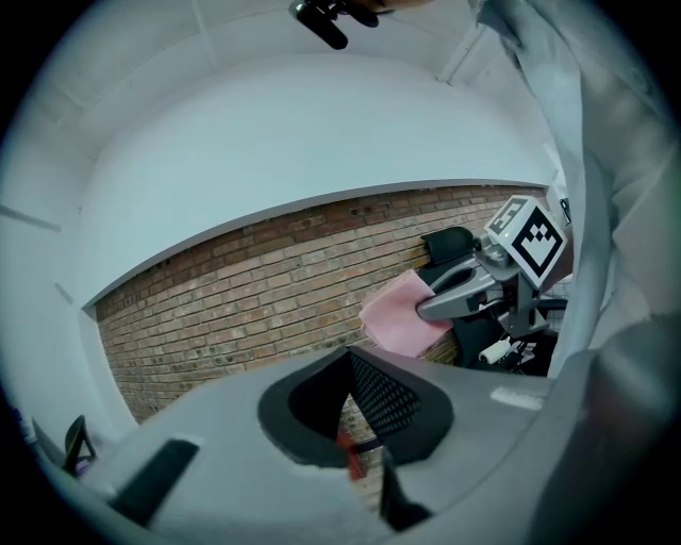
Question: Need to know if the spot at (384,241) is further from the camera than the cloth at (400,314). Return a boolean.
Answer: True

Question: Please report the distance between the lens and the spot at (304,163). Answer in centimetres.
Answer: 62.2

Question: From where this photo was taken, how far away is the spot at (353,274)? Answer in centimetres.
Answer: 75.8

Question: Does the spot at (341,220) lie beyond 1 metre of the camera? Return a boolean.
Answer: False

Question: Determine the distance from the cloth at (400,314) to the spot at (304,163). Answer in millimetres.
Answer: 720

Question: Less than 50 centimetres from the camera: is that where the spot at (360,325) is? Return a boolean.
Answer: False

